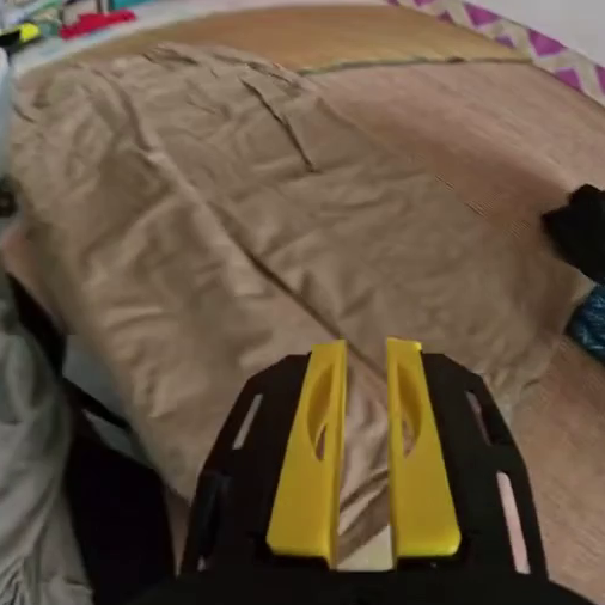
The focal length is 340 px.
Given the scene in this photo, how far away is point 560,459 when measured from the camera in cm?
36.6

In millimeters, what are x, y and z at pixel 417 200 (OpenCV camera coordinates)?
(223, -210, 643)

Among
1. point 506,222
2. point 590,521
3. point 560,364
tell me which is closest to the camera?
point 590,521

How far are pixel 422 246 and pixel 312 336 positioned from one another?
0.26 meters

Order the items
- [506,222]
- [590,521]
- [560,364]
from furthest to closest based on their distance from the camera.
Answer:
1. [506,222]
2. [560,364]
3. [590,521]

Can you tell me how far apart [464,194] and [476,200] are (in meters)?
0.03

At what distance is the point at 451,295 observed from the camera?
0.52 m

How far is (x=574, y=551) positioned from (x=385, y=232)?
60.5 cm

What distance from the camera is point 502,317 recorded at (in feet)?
1.65

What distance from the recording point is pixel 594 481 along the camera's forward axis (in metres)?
0.34

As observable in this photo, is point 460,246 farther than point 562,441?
Yes

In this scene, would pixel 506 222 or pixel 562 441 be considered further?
pixel 506 222

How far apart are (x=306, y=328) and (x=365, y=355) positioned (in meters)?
0.09

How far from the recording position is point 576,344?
475mm

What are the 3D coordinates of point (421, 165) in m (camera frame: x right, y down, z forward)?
(0.258, -0.319, 0.718)

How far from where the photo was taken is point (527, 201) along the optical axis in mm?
692

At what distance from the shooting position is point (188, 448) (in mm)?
399

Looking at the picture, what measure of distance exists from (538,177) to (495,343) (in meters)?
0.62

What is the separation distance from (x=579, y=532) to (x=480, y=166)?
2.681 ft

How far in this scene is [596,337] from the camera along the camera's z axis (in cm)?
44.7

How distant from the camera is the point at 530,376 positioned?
17.44 inches

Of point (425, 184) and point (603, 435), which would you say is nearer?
point (603, 435)

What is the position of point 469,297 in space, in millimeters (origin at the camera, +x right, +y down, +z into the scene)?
(275, -14, 522)
